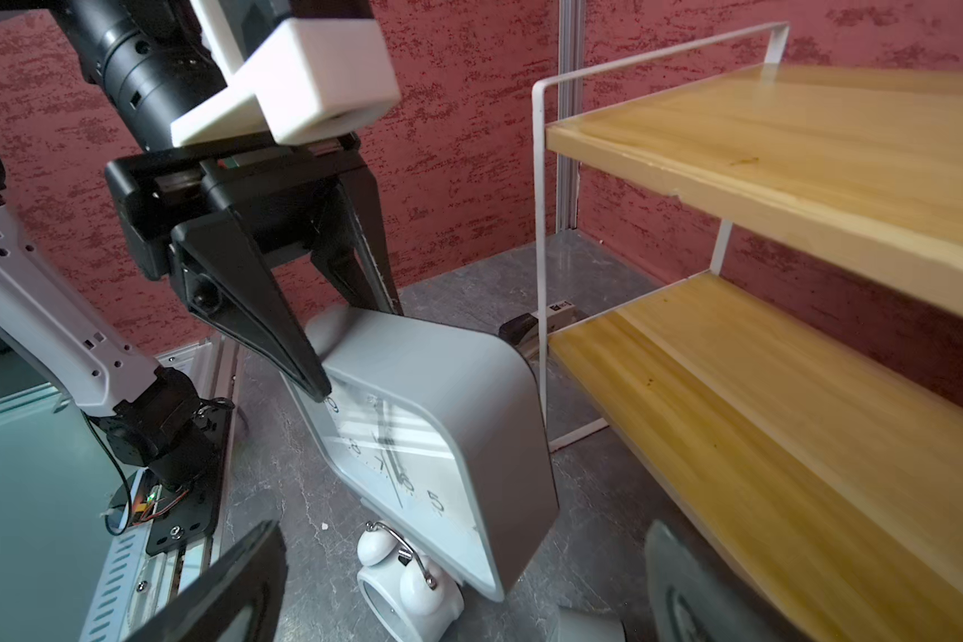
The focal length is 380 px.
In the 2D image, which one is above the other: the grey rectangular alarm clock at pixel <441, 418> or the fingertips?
the grey rectangular alarm clock at pixel <441, 418>
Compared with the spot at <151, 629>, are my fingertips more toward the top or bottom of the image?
top
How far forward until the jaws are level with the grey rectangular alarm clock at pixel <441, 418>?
2.8 centimeters
